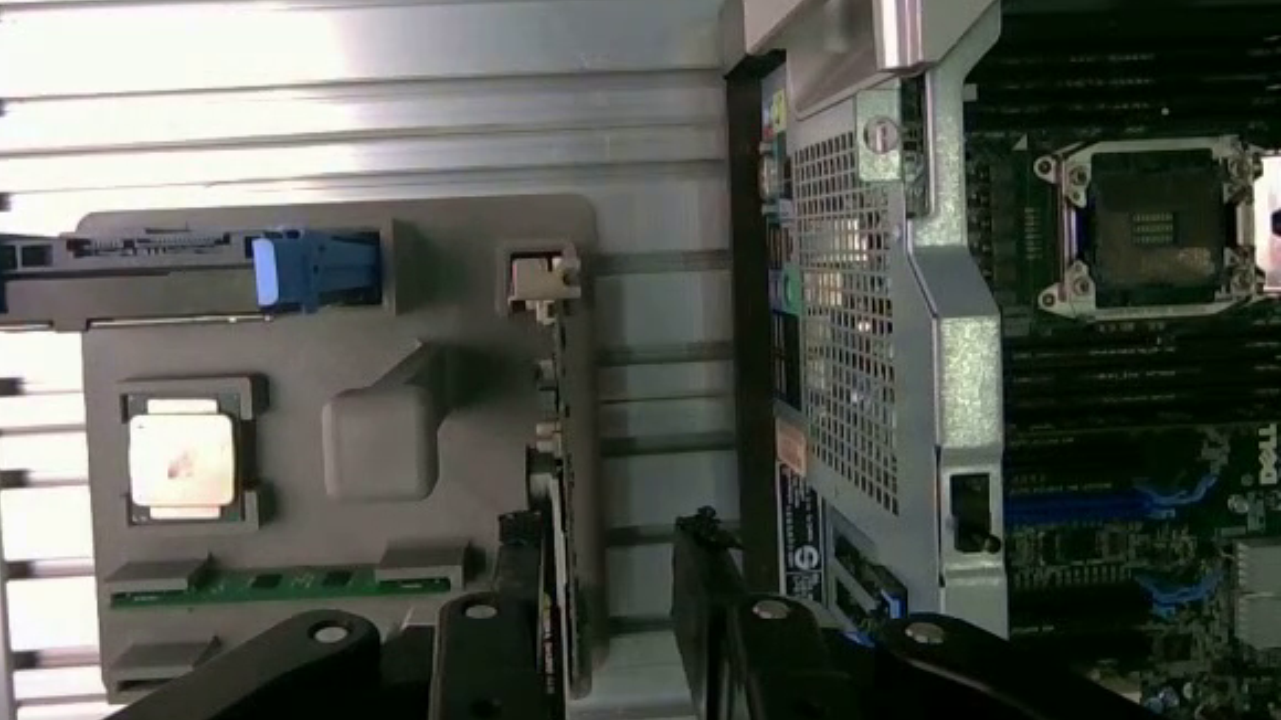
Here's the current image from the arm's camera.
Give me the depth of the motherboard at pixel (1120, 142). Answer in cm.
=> 36.1 cm
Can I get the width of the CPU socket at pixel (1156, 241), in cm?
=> 8.3 cm
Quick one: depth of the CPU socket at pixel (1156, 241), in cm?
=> 36.3 cm
